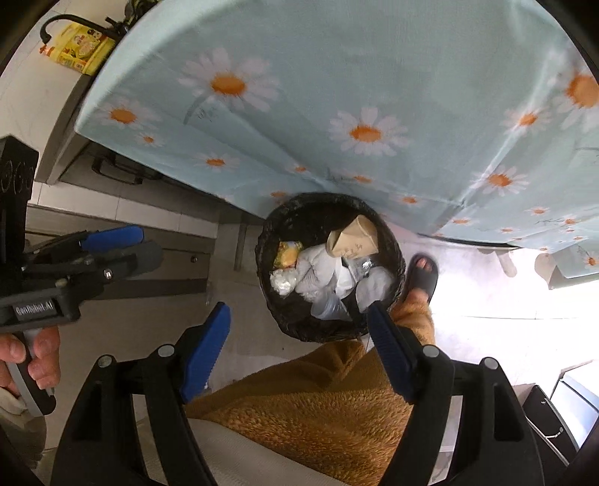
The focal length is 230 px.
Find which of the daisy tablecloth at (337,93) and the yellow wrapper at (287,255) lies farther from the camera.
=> The yellow wrapper is more distant.
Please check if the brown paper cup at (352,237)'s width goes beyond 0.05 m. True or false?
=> true
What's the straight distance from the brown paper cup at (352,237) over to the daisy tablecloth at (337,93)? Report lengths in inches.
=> Close to 11.2 in.
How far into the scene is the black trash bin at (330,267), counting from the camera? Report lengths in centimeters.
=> Estimated at 41.5 cm.
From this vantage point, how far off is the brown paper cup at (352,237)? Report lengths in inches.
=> That's 14.7 in.
